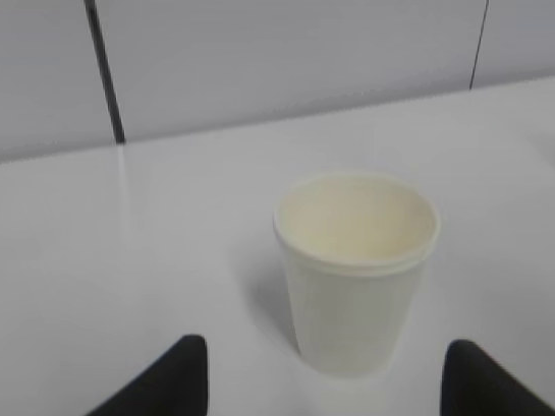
(1) How far back from the lens is the cup seen at [355, 271] in millimeters? A rough figure will do.
Solution: 187 mm
(2) The gripper needs to line up with the cup seen at [355, 271]; what side-to-side move does that take in millimeters? A rough figure will do.
Solution: Right by 10 mm
